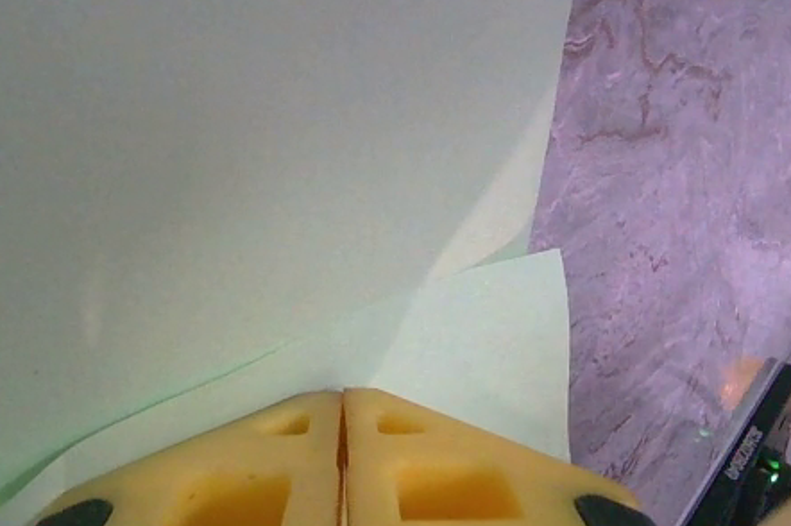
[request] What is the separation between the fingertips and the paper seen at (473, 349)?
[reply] 0.034 m
